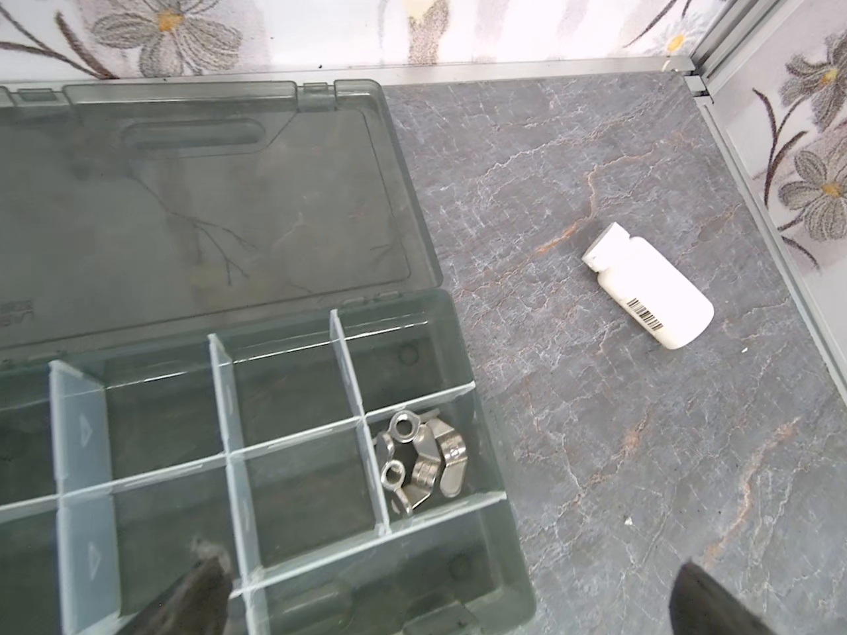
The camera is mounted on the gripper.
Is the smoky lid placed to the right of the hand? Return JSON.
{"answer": false}
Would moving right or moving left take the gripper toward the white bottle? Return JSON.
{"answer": "right"}
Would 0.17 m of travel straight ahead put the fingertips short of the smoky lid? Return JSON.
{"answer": true}
